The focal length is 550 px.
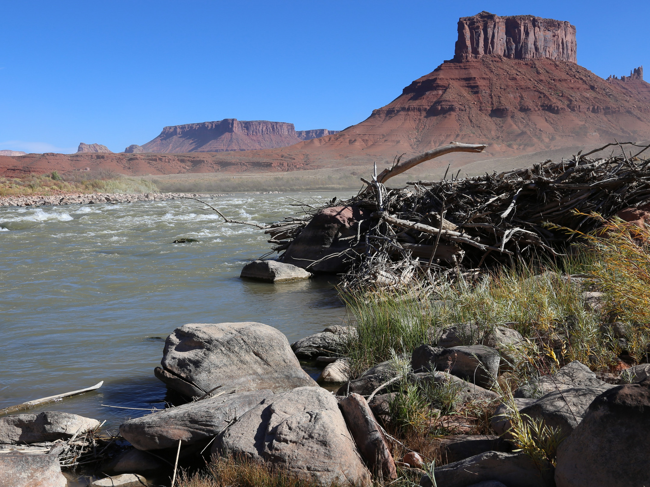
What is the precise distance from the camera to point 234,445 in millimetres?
2877

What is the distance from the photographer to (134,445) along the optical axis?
3.23 metres

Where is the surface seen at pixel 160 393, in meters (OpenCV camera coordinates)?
(-1.37, 1.25, 4.50)

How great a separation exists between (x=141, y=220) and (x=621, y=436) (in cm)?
2218

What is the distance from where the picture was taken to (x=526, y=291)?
16.3ft

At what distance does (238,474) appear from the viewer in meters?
2.71

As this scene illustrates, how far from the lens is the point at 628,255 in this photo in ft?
11.6

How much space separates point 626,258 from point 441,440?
1647mm

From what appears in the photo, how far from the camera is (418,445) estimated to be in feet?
9.75

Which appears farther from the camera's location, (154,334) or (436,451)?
(154,334)

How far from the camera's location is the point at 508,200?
819cm

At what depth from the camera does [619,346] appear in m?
3.87

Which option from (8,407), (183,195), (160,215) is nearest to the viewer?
(8,407)

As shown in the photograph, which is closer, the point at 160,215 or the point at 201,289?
the point at 201,289

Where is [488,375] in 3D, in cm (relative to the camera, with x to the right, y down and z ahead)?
(103, 84, 356)

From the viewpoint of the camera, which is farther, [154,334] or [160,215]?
[160,215]

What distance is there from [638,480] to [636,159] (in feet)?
24.6

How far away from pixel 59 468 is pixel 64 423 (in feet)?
1.70

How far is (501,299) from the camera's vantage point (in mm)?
4748

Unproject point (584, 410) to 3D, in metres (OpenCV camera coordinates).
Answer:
(1.19, 0.76, 2.60)

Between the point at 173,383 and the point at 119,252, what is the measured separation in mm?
10028

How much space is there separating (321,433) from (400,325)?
6.29 ft

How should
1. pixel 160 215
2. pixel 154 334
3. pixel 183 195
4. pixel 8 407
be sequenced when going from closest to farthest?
1. pixel 8 407
2. pixel 154 334
3. pixel 160 215
4. pixel 183 195
